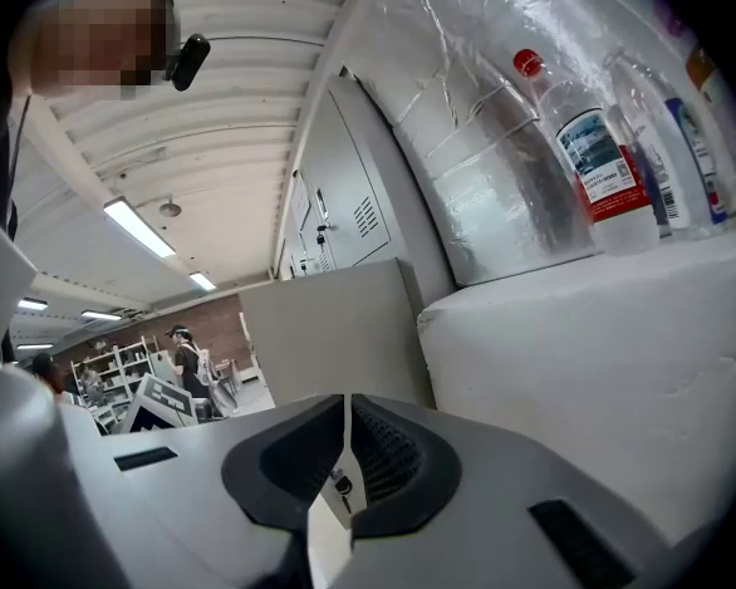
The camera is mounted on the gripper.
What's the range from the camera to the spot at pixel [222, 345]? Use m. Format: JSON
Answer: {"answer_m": 4.072}
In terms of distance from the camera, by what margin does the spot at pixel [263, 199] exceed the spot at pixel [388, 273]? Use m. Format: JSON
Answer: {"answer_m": 1.744}
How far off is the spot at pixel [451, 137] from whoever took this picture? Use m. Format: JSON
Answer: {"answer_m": 0.240}
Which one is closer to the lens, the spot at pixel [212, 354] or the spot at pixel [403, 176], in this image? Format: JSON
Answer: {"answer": "spot at pixel [403, 176]"}
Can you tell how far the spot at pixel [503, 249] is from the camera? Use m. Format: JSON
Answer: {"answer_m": 0.240}
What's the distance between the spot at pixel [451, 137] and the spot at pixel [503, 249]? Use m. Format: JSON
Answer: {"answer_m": 0.190}
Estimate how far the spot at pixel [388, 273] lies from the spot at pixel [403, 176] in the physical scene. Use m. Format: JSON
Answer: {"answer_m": 0.190}
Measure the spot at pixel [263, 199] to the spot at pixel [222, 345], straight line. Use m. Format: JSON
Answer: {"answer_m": 4.086}
